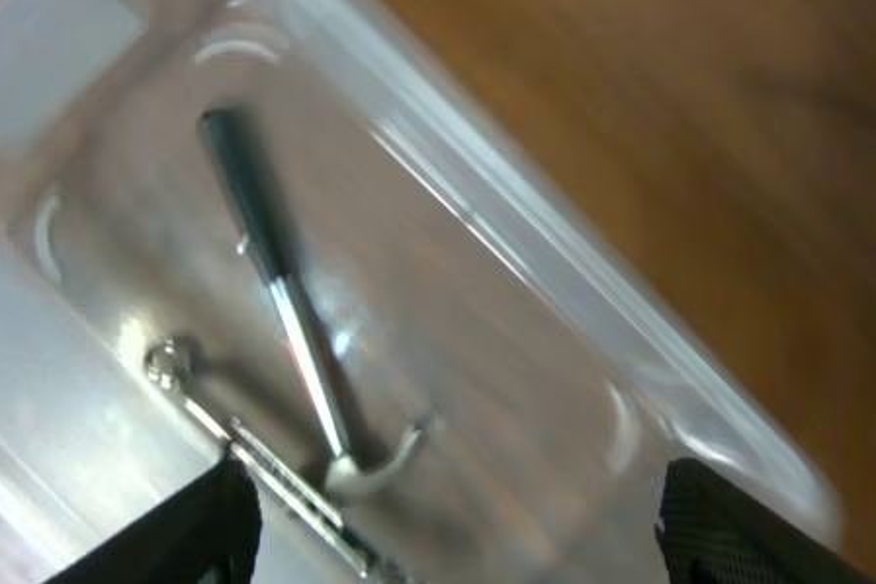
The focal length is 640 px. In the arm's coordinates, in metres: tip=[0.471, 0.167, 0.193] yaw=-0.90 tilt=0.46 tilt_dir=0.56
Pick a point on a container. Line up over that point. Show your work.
Container: pixel (38, 239)
Spot straight below the gripper: (433, 366)
Error right in the picture ≈ -0.182 m
Error up in the picture ≈ 0.057 m
Picture right, in the arm's axes = (cos(yaw), sin(yaw)) = (cos(-0.90), sin(-0.90)) = (0.622, -0.783)
Picture up, in the arm's axes = (-sin(yaw), cos(yaw)) = (0.783, 0.622)
Move = error right * picture right + error up * picture up = -0.182 * (0.622, -0.783) + 0.057 * (0.783, 0.622) = (-0.069, 0.178) m
Target = tip + move = (0.471, 0.167) + (-0.069, 0.178) = (0.402, 0.345) m
Distance to move = sqrt((-0.069)^2 + 0.178^2) = 0.191 m
Lined up before the move (within 0.02 m)? 0.191 >= 0.02, so no
